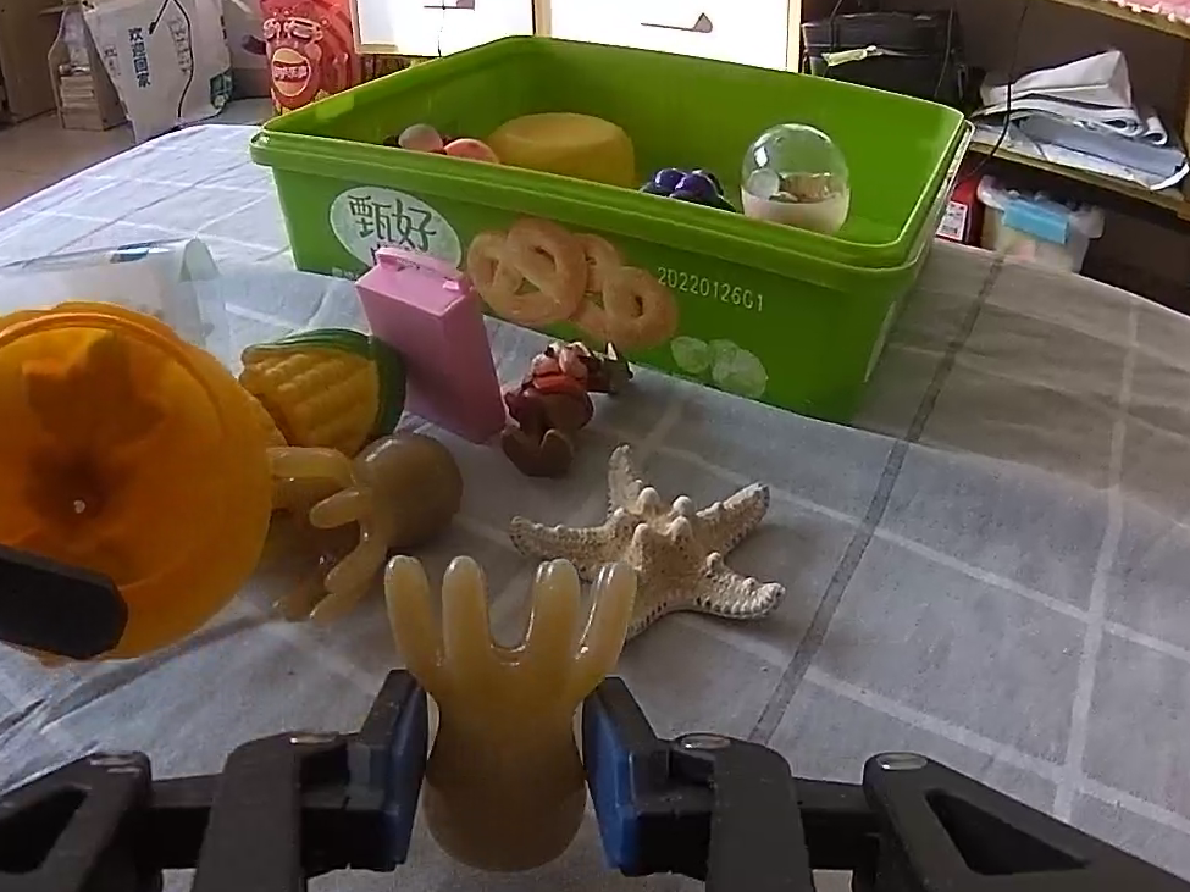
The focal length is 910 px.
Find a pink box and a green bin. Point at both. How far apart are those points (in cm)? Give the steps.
Pink box: at (419, 300), depth ≈ 25.0 cm
Green bin: at (751, 306), depth ≈ 26.2 cm
Offset in the image plane ≈ 9.7 cm
Depth offset = 26.2 − 25.0 = 1.2 cm
Total distance = √(offset in the image plane² + depth offset²) = √(9.7² + 1.2²) = 9.8 cm
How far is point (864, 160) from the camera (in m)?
0.39
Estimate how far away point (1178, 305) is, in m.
1.02
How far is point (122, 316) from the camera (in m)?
0.18
